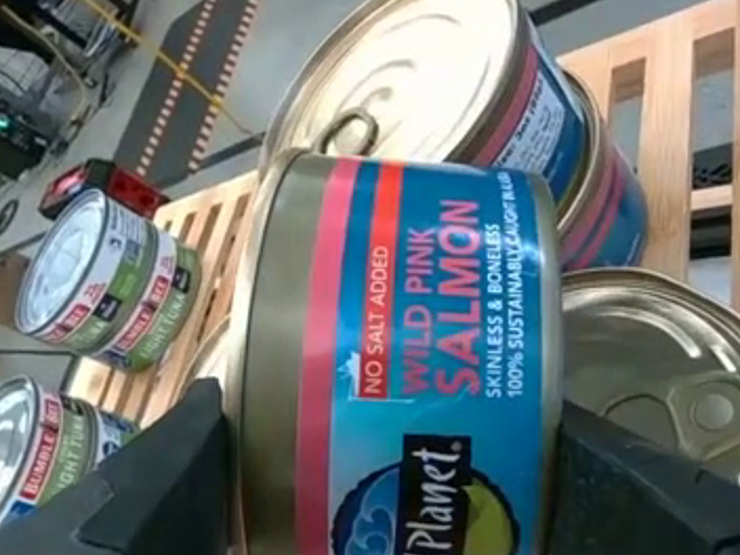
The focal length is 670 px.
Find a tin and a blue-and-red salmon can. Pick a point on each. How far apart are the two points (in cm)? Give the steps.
Tin: at (432, 80), depth ≈ 16.9 cm
Blue-and-red salmon can: at (394, 379), depth ≈ 8.7 cm
Gap in the image plane ≈ 6.7 cm
Depth gap = 16.9 - 8.7 = 8.2 cm
Straight-line distance = √(gap in the image plane² + depth gap²) = √(6.7² + 8.2²) = 10.6 cm
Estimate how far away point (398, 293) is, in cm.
9.0
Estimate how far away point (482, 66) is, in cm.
15.5
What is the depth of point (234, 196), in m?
0.400
